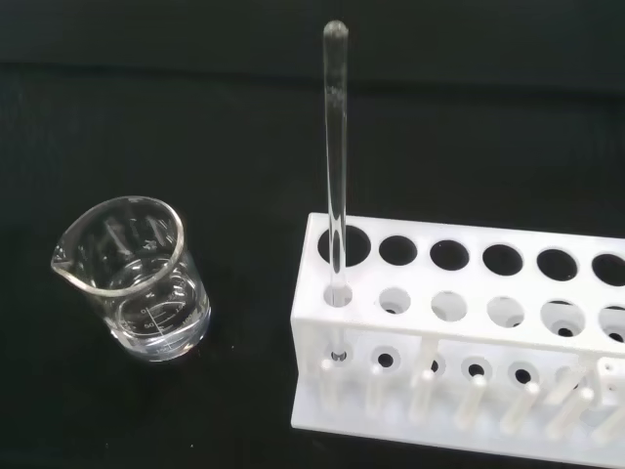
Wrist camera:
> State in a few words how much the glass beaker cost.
Can't tell from the photo.
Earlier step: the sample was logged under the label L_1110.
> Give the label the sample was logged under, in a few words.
Label L_1110
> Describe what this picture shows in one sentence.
A clear glass beaker sits on a black surface to the left of a white rack with round holes, with a thin glass rod or tube standing upright in the rack.
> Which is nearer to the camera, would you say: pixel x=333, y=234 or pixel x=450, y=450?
pixel x=333, y=234
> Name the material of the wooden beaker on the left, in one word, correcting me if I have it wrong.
Glass
